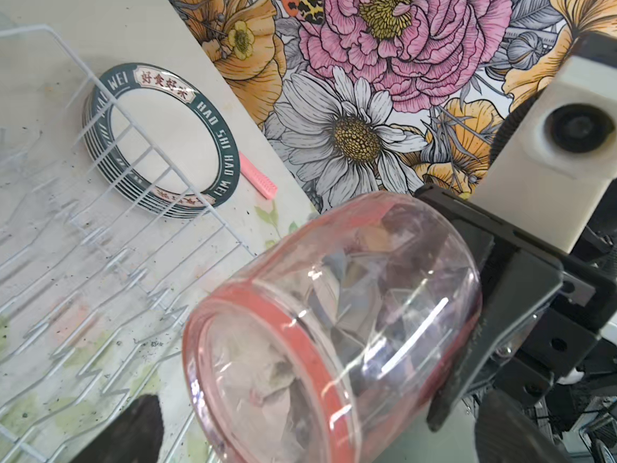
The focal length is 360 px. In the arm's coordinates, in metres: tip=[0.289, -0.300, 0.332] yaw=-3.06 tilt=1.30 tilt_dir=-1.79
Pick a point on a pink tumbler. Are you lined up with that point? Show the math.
Pink tumbler: at (314, 306)
Spot straight below the gripper: (318, 419)
Offset right in the image ≈ -0.012 m
Offset up in the image ≈ 0.023 m
Image right, in the arm's axes = (cos(yaw), sin(yaw)) = (cos(-3.06), sin(-3.06)) = (-0.997, -0.082)
Image up, in the arm's axes = (-sin(yaw), cos(yaw)) = (0.082, -0.997)
Move = offset right · image right + offset up · image up = -0.012 · (-0.997, -0.082) + 0.023 · (0.082, -0.997) = (0.014, -0.022) m
Goal = tip + move = (0.289, -0.300) + (0.014, -0.022) = (0.303, -0.322) m
Length of the move = √(0.014² + (-0.022)²) = 0.026 m
Lined up (within 0.02 m)? 0.026 ≥ 0.02, so no
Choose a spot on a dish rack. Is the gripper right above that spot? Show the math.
Dish rack: at (13, 291)
Spot straight below the gripper: (318, 419)
Offset right in the image ≈ -0.054 m
Offset up in the image ≈ 0.134 m
Image right, in the arm's axes = (cos(yaw), sin(yaw)) = (cos(-3.06), sin(-3.06)) = (-0.997, -0.082)
Image up, in the arm's axes = (-sin(yaw), cos(yaw)) = (0.082, -0.997)
Move = offset right · image right + offset up · image up = -0.054 · (-0.997, -0.082) + 0.134 · (0.082, -0.997) = (0.065, -0.129) m
Goal = tip + move = (0.289, -0.300) + (0.065, -0.129) = (0.354, -0.429) m
Length of the move = √(0.065² + (-0.129)²) = 0.144 m
Lined up (within 0.02 m)? 0.144 ≥ 0.02, so no
